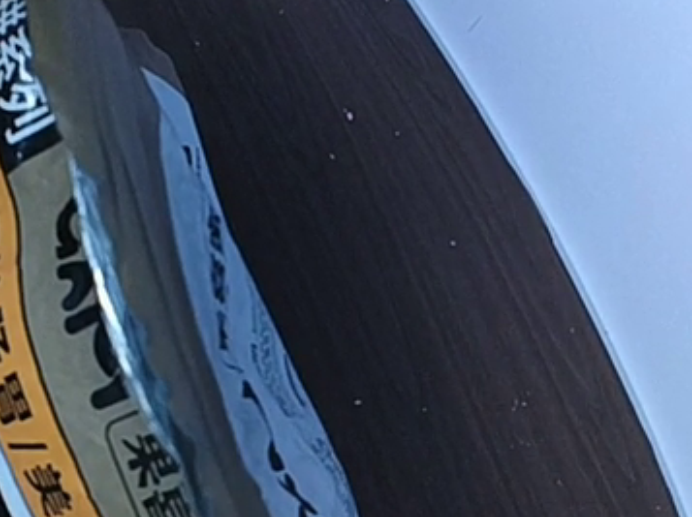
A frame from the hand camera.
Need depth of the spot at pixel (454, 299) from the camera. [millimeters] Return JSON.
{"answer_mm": 505}
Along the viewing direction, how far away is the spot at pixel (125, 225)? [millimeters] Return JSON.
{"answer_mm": 85}
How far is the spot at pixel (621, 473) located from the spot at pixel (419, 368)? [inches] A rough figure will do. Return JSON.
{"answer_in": 9}
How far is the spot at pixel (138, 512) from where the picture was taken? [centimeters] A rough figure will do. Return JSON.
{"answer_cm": 10}
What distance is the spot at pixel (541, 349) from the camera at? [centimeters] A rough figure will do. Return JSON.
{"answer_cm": 53}
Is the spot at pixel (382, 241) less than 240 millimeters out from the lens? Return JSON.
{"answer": false}
